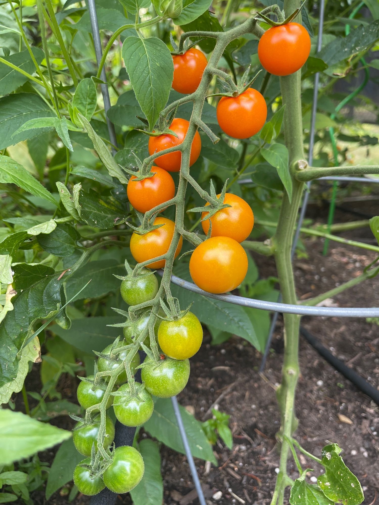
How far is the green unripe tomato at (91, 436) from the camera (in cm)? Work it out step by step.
Edges: (72, 436), (114, 436)
Real size ≈ 2.0 cm
Size in the image = 114 - 72 = 42 px
Focal length ≈ 390 px
Depth = focal length × real size / size in the image = 390 × 2.0 / 42 = 18.6 cm
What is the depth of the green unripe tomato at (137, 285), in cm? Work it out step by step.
Edges: (122, 297), (157, 278)
Real size ≈ 2.0 cm
Size in the image = √((157 - 122)² + (297 - 278)²) = 40 px
Depth = focal length × real size / size in the image = 390 × 2.0 / 40 = 19.5 cm
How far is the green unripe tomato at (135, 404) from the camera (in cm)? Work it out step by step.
Edges: (135, 381), (135, 426)
Real size ≈ 2.0 cm
Size in the image = 426 - 381 = 45 px
Depth = focal length × real size / size in the image = 390 × 2.0 / 45 = 17.3 cm
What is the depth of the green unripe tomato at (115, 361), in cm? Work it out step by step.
Edges: (95, 351), (126, 381)
Real size ≈ 2.2 cm
Size in the image = √((126 - 95)² + (381 - 351)²) = 43 px
Depth = focal length × real size / size in the image = 390 × 2.2 / 43 = 20.0 cm
